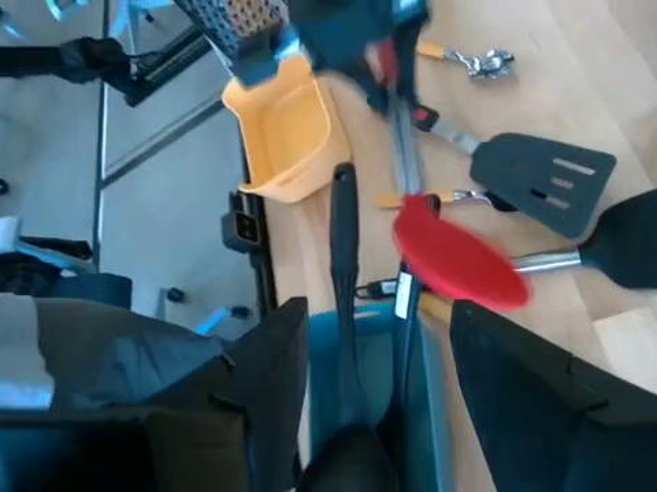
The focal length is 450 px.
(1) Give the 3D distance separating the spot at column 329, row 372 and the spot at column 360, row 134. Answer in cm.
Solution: approx. 30 centimeters
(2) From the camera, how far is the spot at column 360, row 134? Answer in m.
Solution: approx. 0.58 meters
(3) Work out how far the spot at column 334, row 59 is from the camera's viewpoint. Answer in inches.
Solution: approx. 11 inches
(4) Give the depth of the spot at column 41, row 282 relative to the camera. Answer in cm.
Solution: approx. 141 centimeters
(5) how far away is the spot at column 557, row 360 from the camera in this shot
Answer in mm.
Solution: approx. 72 millimeters
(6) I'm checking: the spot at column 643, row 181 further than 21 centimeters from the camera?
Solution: yep
